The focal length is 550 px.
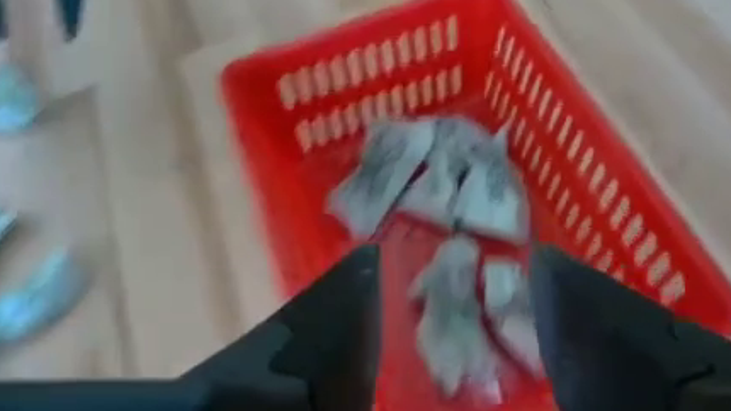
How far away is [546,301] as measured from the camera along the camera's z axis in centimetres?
9.3

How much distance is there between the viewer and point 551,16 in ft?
0.895

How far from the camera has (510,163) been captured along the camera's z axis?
227 millimetres

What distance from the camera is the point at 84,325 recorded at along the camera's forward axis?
0.742 ft

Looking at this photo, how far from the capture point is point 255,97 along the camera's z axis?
0.691 feet

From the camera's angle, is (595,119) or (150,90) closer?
(595,119)

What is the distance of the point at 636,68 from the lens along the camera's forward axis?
24.9 centimetres

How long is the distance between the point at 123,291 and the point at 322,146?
0.099m

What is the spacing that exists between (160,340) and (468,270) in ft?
0.393

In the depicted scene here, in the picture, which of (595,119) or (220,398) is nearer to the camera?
(220,398)

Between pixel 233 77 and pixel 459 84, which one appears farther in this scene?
pixel 459 84

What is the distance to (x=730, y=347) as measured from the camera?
0.063m

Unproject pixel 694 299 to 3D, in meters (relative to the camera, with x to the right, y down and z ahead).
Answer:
(0.094, 0.027, 0.151)

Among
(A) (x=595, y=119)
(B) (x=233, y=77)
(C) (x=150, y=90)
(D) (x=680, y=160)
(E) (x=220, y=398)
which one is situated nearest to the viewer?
(E) (x=220, y=398)

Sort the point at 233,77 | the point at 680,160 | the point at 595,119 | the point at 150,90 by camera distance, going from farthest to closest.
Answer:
the point at 150,90 → the point at 680,160 → the point at 233,77 → the point at 595,119

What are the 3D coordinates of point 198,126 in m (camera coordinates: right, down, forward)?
(-0.079, -0.038, 0.267)

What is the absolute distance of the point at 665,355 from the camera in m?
0.061

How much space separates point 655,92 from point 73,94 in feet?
0.939

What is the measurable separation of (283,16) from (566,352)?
0.257m

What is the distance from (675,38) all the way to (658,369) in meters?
0.250

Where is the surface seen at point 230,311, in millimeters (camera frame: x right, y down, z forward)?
(-52, 41, 220)

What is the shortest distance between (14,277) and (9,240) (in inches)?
0.77

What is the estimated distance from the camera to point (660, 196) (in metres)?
0.158
